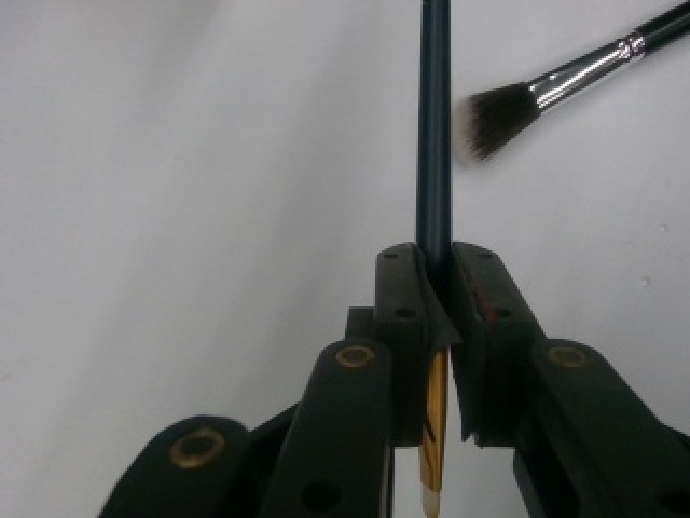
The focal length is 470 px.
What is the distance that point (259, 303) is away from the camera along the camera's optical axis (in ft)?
0.670

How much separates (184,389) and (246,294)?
0.050 m

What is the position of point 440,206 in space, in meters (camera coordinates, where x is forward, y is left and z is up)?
(0.093, -0.019, 0.011)

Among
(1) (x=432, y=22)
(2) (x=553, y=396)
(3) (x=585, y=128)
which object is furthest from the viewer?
(3) (x=585, y=128)

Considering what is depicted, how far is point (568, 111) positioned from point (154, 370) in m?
0.208

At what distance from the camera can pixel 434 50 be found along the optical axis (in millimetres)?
103

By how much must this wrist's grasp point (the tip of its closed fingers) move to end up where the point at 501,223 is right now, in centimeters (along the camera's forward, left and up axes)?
(7.7, -4.4, 2.1)

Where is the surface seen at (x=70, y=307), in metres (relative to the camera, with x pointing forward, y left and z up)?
(0.218, 0.121, -0.022)

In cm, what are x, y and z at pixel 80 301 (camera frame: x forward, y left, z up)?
(21.7, 11.6, -1.9)

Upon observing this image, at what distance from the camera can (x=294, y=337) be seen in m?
0.202

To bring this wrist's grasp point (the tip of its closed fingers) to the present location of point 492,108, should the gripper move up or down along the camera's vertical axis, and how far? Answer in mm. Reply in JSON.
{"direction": "up", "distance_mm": 64}

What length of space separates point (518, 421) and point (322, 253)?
0.440 feet

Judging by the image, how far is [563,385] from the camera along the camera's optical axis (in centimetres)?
6.3

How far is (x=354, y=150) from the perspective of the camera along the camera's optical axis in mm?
197

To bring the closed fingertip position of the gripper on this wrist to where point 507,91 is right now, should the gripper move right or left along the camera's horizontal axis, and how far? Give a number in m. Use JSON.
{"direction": "right", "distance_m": 0.042}

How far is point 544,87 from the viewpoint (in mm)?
176

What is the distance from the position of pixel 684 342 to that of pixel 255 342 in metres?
0.178

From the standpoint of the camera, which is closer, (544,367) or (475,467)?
(544,367)

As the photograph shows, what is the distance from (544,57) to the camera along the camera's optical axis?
184mm

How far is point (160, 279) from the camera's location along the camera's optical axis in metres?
0.211

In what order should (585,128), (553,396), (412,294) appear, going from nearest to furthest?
(553,396)
(412,294)
(585,128)

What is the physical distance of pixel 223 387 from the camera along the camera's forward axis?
8.15 inches

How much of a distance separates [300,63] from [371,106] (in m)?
0.036

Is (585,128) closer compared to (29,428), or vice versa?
(585,128)

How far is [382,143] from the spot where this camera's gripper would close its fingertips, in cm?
10.1

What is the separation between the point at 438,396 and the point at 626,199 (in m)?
0.144

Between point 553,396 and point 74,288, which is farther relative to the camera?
point 74,288
